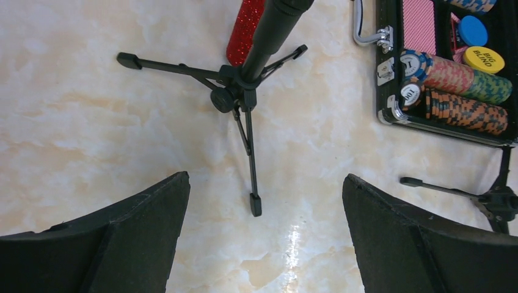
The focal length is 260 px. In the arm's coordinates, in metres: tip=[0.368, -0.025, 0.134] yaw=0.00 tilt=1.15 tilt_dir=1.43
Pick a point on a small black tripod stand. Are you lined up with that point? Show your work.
Small black tripod stand: pixel (495, 202)
Spot straight below the gripper: (228, 195)
Gap right in the image ≈ 0.314 m
Gap up in the image ≈ -0.005 m
Image right, in the arm's axes = (cos(yaw), sin(yaw)) = (cos(0.00), sin(0.00)) = (1.000, 0.000)
Image up, in the arm's axes = (-sin(yaw), cos(yaw)) = (0.000, 1.000)
Move = gap right × image right + gap up × image up = 0.314 × (1.000, 0.000) + (-0.005) × (0.000, 1.000) = (0.314, -0.005) m
New position = tip + move = (0.368, -0.025) + (0.314, -0.005) = (0.682, -0.030) m
Length of the move = √(0.314² + (-0.005)²) = 0.314 m
Lined up (within 0.02 m)? 0.314 ≥ 0.02, so no
